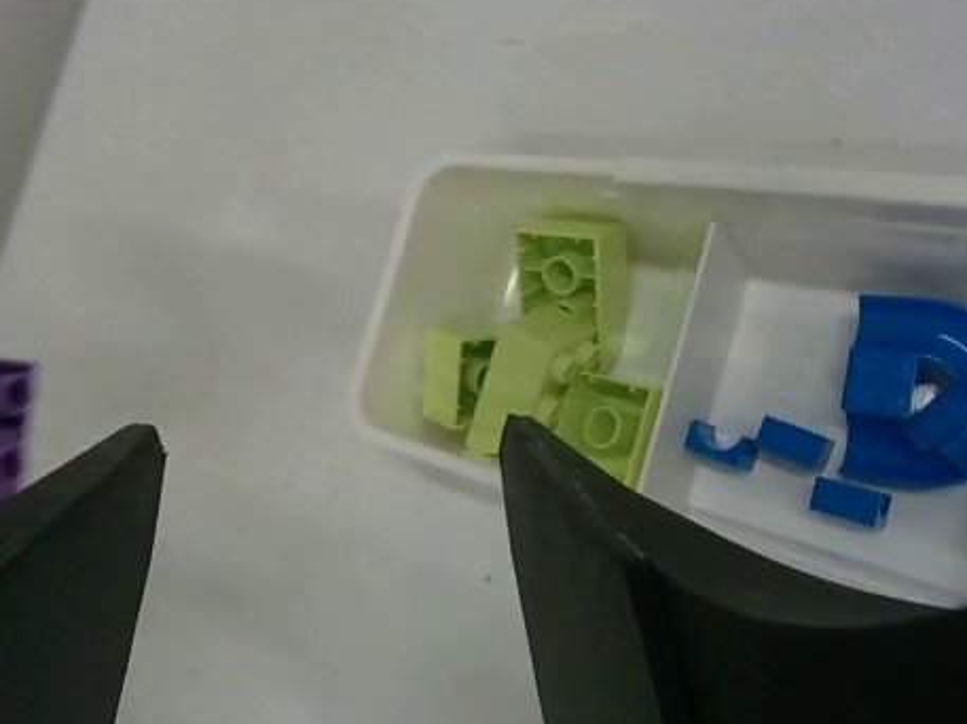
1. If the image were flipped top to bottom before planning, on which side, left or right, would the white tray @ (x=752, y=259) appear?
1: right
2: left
1
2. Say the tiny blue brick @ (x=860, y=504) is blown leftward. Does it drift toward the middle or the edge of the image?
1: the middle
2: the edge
1
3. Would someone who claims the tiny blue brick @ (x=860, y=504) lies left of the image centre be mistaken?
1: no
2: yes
2
